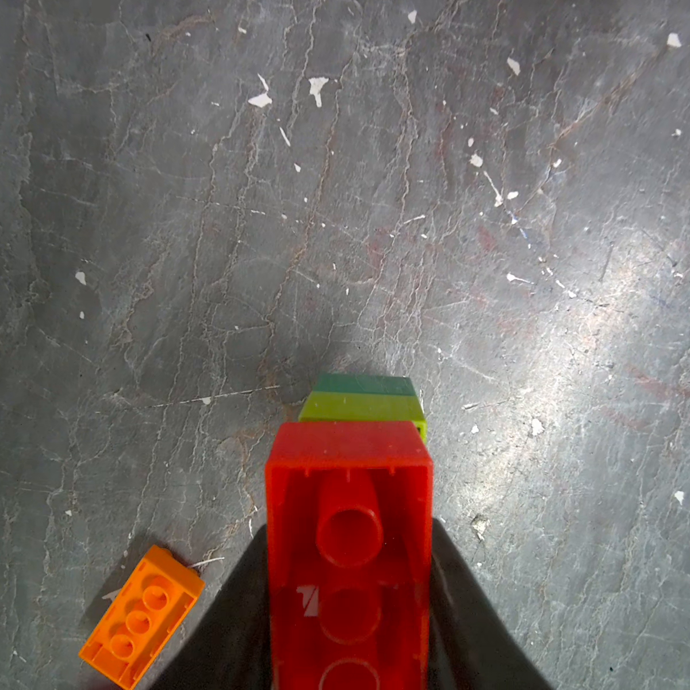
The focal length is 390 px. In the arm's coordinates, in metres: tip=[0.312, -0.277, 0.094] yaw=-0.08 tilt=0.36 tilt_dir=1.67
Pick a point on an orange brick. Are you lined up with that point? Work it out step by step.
Orange brick: at (163, 587)
Going straight down, the gripper lands at: (349, 549)
Gap right in the picture ≈ -0.094 m
Gap up in the picture ≈ -0.073 m
Picture right, in the arm's axes = (cos(yaw), sin(yaw)) = (cos(-0.08), sin(-0.08)) = (0.997, -0.080)
Picture up, in the arm's axes = (-sin(yaw), cos(yaw)) = (0.080, 0.997)
Move = gap right × picture right + gap up × picture up = -0.094 × (0.997, -0.080) + (-0.073) × (0.080, 0.997) = (-0.100, -0.065) m
New position = tip + move = (0.312, -0.277) + (-0.100, -0.065) = (0.212, -0.342) m
Distance to move = √((-0.100)² + (-0.065)²) = 0.119 m
Lined up (within 0.02 m)? 0.119 ≥ 0.02, so no
